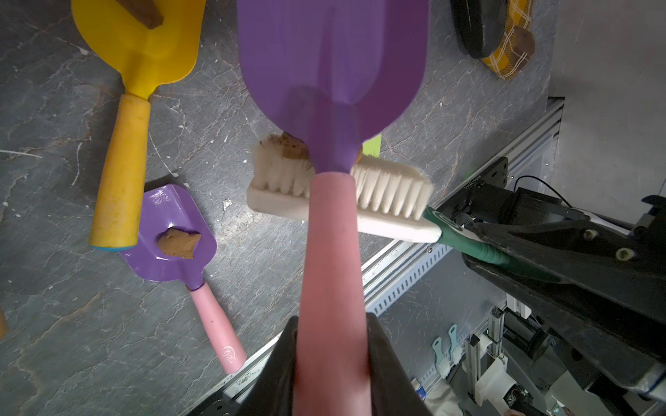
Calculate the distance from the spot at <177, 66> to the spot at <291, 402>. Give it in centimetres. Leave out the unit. 21.8
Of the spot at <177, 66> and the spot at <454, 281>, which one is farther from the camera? spot at <454, 281>
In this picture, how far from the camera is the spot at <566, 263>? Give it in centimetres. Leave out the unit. 10.0
